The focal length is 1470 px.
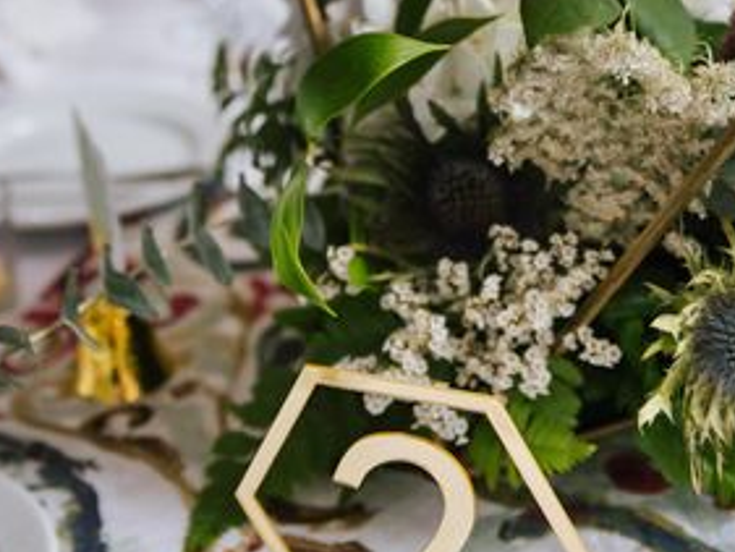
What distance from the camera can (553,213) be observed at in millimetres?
592

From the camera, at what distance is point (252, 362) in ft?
2.52

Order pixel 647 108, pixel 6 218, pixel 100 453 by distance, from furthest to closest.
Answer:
pixel 6 218 → pixel 100 453 → pixel 647 108

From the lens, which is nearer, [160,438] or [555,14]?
[555,14]

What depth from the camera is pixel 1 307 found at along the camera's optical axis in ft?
2.79

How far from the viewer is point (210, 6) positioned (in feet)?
4.02

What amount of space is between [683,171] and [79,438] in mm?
327

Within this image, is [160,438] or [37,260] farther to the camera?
[37,260]

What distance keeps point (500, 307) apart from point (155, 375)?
240mm

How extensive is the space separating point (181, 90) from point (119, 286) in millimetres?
531

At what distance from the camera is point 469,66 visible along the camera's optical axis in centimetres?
59

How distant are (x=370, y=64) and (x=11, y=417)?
1.02 ft

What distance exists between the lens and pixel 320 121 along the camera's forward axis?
1.73 feet

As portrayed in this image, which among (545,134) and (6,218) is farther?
(6,218)

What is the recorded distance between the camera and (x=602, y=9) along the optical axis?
548 mm

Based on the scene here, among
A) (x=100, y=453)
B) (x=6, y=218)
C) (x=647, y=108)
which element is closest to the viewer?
(x=647, y=108)

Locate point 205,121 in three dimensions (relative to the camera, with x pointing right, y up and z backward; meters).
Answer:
(-0.11, 0.11, -1.05)

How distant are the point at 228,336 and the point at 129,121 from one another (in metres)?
0.33

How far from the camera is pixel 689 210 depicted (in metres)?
0.57

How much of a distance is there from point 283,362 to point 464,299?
19 centimetres

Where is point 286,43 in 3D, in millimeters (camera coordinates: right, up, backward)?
(-40, 116, -737)

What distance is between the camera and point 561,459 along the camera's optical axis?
0.59 meters

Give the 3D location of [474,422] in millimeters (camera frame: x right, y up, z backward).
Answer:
(44, -60, -607)
